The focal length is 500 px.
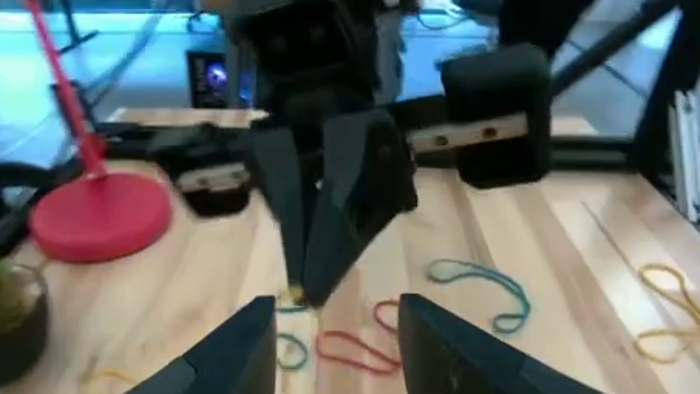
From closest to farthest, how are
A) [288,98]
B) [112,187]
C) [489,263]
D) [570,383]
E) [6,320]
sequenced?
[570,383], [288,98], [6,320], [489,263], [112,187]

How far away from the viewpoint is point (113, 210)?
20.42 inches

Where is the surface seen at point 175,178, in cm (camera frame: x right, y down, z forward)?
(-9.2, -1.0, 25.7)

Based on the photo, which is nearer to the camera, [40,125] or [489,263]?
[489,263]

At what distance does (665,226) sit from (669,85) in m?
0.169

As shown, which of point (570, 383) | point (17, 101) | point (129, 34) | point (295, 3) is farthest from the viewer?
point (129, 34)

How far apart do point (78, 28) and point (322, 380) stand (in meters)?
5.112

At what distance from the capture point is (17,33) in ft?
15.854

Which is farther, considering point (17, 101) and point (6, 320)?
point (17, 101)

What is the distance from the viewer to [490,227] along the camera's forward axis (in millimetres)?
567

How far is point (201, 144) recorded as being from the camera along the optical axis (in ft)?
0.807

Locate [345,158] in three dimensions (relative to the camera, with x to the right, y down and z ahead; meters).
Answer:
(-0.003, -0.015, 0.208)

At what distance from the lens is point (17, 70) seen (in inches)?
155.81

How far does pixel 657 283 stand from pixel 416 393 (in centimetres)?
48.8

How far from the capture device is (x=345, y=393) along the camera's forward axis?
362mm

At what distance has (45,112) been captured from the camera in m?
3.248

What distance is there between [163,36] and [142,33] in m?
0.194

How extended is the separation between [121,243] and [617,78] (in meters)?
3.635

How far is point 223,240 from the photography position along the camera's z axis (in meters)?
0.525

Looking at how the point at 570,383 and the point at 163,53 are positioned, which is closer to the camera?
the point at 570,383

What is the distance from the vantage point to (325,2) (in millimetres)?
200

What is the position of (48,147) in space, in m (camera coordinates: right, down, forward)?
(-1.758, -0.293, 2.766)

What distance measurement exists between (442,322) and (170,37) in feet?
16.546
